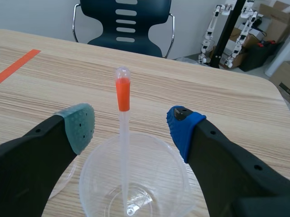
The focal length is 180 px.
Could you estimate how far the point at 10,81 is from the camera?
30.9cm

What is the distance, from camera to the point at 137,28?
0.99 meters

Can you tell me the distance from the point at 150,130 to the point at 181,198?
150 millimetres

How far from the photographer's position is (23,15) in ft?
2.93

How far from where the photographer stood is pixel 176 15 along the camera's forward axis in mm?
1312

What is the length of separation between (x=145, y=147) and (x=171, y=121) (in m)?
0.04

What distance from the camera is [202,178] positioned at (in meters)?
0.10

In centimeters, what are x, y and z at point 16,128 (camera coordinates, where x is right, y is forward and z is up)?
(-18.4, 24.6, -3.0)

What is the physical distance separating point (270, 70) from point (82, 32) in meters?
1.73

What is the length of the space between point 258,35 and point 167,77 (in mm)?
1771

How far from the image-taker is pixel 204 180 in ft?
0.32

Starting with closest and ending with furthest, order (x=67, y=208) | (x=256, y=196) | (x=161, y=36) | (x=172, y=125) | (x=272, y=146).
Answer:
(x=256, y=196) < (x=172, y=125) < (x=67, y=208) < (x=272, y=146) < (x=161, y=36)

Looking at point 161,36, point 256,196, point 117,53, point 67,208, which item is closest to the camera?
point 256,196

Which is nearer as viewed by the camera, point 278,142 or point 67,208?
point 67,208

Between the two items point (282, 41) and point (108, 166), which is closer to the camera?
point (108, 166)

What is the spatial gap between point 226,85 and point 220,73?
41mm

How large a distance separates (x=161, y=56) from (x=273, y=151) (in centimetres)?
82.5

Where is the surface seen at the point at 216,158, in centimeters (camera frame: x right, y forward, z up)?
(3.3, 8.5, -2.5)

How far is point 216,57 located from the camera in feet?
5.18

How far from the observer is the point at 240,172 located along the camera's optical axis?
6.9 centimetres

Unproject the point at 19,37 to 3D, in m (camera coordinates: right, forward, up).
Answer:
(-0.304, 0.415, 0.167)

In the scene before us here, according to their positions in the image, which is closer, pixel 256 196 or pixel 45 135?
pixel 256 196

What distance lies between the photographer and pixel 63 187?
198 mm
